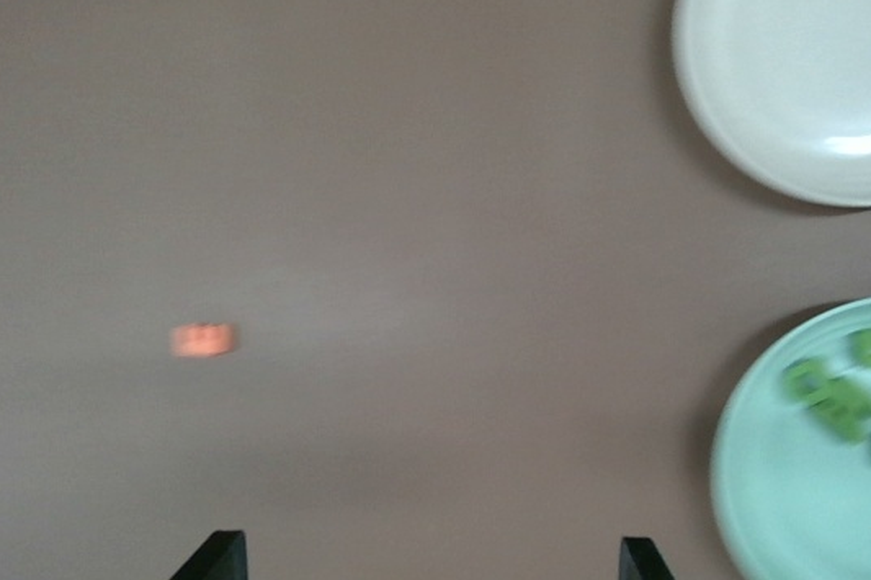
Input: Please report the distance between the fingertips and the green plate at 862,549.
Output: The straight-line distance between the gripper tips and the green plate at 862,549 is 12.3 inches.
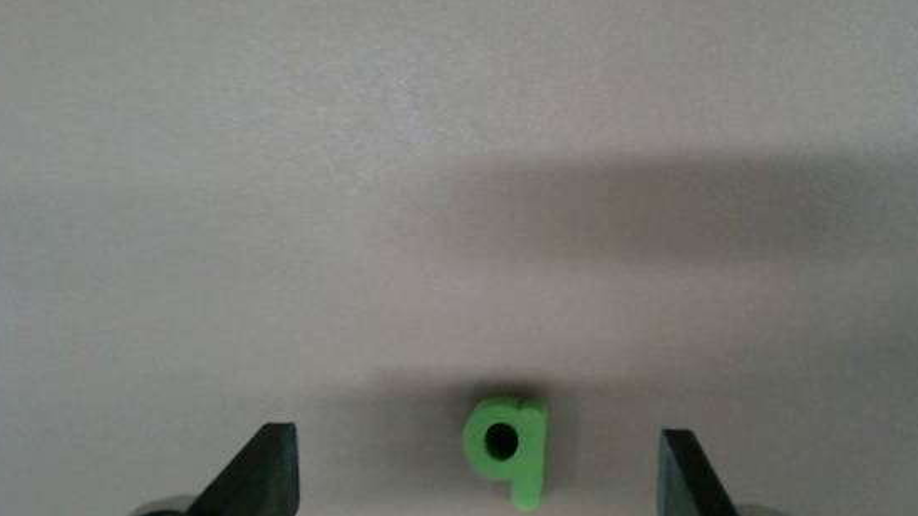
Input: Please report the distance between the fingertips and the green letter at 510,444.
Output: The straight-line distance between the gripper tips and the green letter at 510,444 is 1.5 inches.
